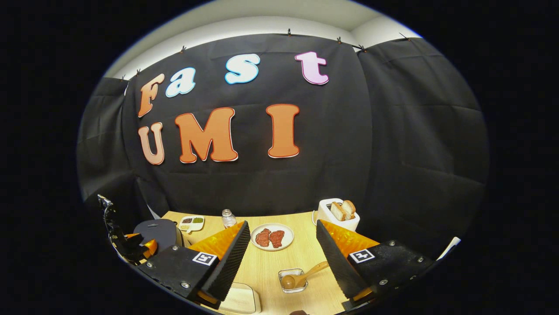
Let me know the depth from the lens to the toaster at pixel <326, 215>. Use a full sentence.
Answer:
The depth of the toaster at pixel <326, 215> is 18.7 inches.
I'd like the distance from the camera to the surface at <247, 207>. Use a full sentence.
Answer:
From the viewpoint of this photo, the surface at <247, 207> is 30.3 inches away.
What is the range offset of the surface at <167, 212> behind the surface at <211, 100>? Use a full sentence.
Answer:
Relative to the surface at <211, 100>, the surface at <167, 212> is further back by 3.7 inches.
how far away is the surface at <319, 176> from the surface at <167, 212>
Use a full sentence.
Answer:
From the surface at <167, 212> to the surface at <319, 176> it is 42.9 inches.
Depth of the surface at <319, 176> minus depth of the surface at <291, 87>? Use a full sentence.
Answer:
The difference in camera distance, the surface at <319, 176> minus the surface at <291, 87>, is 5.2 inches.
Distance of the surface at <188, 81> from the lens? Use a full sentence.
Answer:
In camera coordinates, the surface at <188, 81> has a depth of 21.4 inches.
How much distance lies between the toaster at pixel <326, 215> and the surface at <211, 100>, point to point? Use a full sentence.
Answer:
Taking depth into account, the toaster at pixel <326, 215> and the surface at <211, 100> are 31.8 inches apart.
